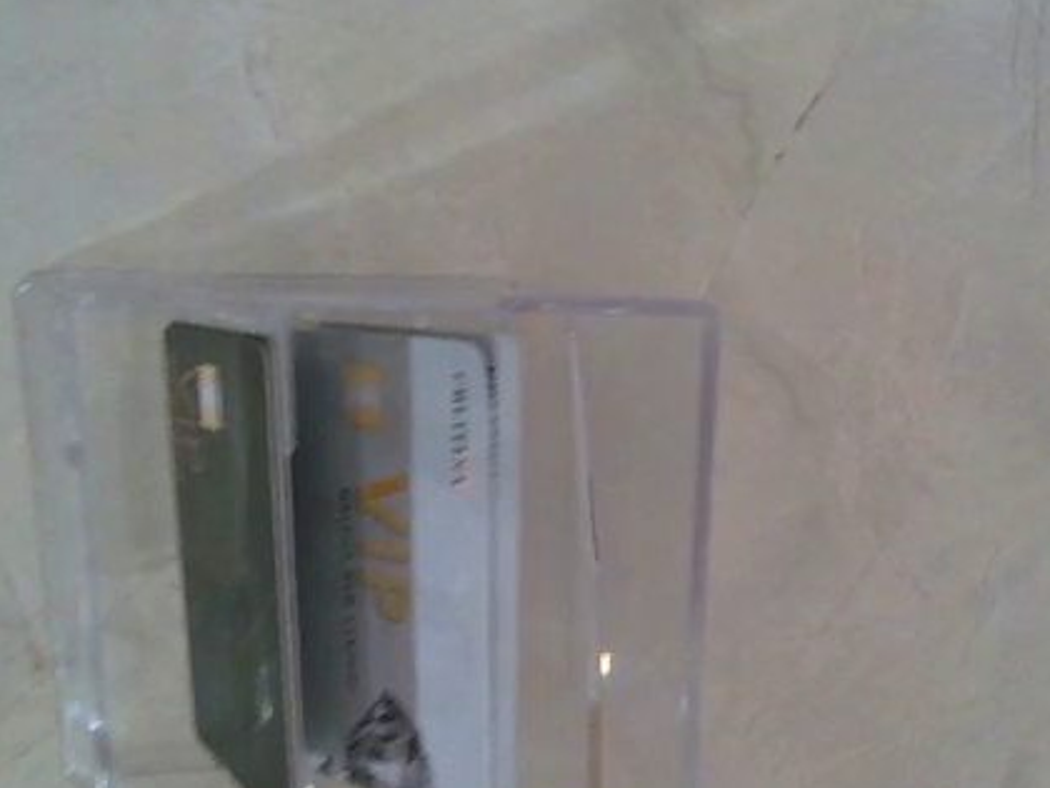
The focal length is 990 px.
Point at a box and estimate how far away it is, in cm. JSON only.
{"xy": [376, 526], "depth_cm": 17.0}
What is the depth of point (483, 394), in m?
0.154
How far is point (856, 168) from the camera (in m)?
0.218
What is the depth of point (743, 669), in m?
0.241
